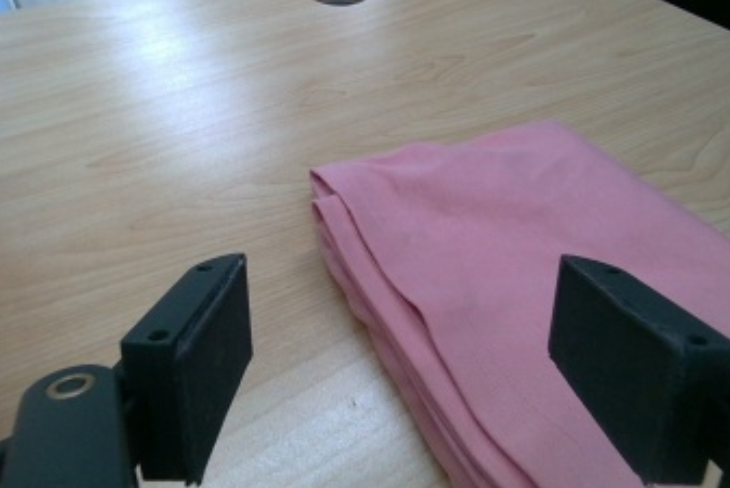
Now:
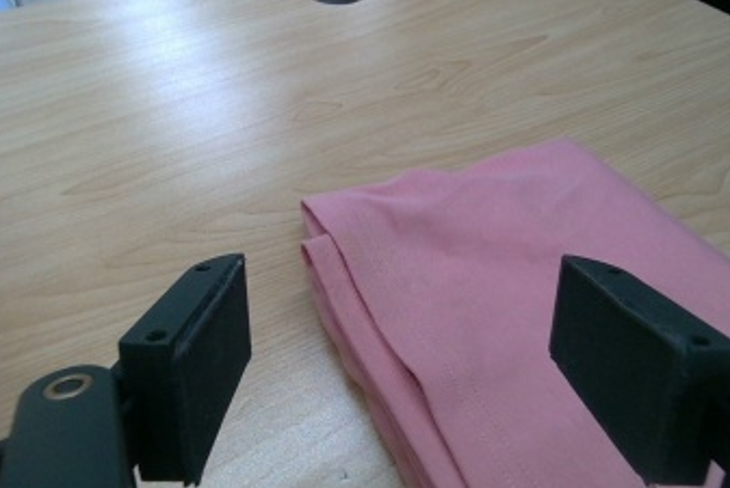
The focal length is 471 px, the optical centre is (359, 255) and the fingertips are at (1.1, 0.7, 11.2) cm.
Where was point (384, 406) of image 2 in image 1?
[390, 338]
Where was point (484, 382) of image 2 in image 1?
[478, 317]
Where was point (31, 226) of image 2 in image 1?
[59, 194]
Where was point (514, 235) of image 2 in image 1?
[504, 197]
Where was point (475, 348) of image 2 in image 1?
[470, 288]
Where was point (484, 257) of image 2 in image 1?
[477, 215]
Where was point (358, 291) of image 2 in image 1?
[364, 242]
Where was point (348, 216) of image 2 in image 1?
[354, 181]
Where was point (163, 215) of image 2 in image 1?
[181, 185]
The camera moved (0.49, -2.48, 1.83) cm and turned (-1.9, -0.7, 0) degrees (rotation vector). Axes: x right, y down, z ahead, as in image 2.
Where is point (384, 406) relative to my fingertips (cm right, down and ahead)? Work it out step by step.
In image 1: (390, 338)
Lens distortion: small
Corrected for the turn = (390, 338) rotated by (1.9, 0.7, 0) degrees = (396, 322)
Disparity in y = 322 - 406 = -84 px
Pixels from centre = 322 - 255 = 67 px
Depth = (focal length * move down - pixels from centre * move ahead) / disparity = (471 * (-2.48) - 67 * 1.83) / (-84) = (-1168.08 - 122.61) / (-84) = -1290.69 / (-84) = 15.4 cm
Right of the camera = (x - centre x) * depth / focal length = (384 - 359) * 15.4 / 471 = 0.8 cm
Down from the camera = (y - centre y) * depth / focal length = (406 - 255) * 15.4 / 471 = 4.9 cm
Offset = (right, down, depth) - fingertips = (0.8, 4.9, 15.4) - (1.1, 0.7, 11.2) = (-0.3, 4.2, 4.2) cm
Would the fingertips close on that exact spot? no
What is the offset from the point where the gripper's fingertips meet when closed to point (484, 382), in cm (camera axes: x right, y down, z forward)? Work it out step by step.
In image 1: (478, 317)
Lens distortion: small
Corrected for the turn = (478, 317) rotated by (1.9, 0.7, 0) degrees = (484, 301)
Disparity in y = 301 - 382 = -81 px
Pixels from centre = 301 - 255 = 46 px
Depth = (focal length * move down - pixels from centre * move ahead) / disparity = (471 * (-2.48) - 46 * 1.83) / (-81) = (-1168.08 - 84.18) / (-81) = -1252.26 / (-81) = 15.5 cm
Right of the camera = (x - centre x) * depth / focal length = (484 - 359) * 15.5 / 471 = 4.1 cm
Down from the camera = (y - centre y) * depth / focal length = (382 - 255) * 15.5 / 471 = 4.2 cm
Offset = (right, down, depth) - fingertips = (4.1, 4.2, 15.5) - (1.1, 0.7, 11.2) = (3.0, 3.5, 4.3) cm
Would the fingertips close on that exact spot? no
